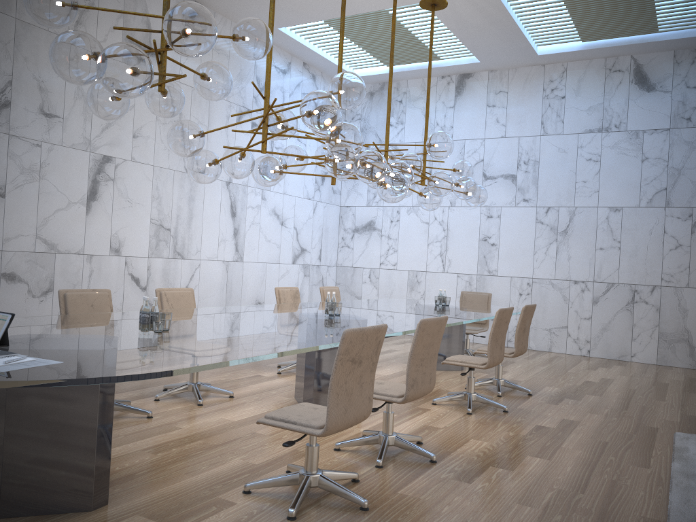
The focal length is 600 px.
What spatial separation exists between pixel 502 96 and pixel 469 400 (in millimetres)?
6928

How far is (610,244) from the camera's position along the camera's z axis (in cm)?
994

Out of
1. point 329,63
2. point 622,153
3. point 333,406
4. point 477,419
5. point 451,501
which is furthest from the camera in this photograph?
point 329,63

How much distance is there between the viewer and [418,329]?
13.0ft

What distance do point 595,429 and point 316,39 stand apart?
25.5 ft

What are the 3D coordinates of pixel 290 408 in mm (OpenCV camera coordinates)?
(-337, 867, 3536)

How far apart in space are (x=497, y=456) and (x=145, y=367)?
2797 millimetres

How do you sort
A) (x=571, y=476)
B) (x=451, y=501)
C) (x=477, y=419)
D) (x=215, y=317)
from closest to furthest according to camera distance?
(x=451, y=501), (x=571, y=476), (x=215, y=317), (x=477, y=419)

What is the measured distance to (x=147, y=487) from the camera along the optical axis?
11.2ft

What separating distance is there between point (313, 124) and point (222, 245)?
18.5 ft

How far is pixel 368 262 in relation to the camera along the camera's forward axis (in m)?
12.2

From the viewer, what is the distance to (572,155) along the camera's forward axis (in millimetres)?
10279

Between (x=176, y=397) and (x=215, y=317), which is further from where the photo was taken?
(x=176, y=397)

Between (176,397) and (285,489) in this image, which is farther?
(176,397)

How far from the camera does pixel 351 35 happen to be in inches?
393

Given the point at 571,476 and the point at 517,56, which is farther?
the point at 517,56

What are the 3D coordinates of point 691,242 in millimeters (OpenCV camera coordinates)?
(5337, -290, 9363)

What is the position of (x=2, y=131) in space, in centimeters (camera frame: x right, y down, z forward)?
(-367, -138, 641)

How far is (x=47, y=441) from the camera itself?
2.98 metres

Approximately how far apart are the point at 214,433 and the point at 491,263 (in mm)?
7450

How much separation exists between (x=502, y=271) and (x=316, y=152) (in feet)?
18.5

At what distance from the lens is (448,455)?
4303 millimetres

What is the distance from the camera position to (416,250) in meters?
11.6
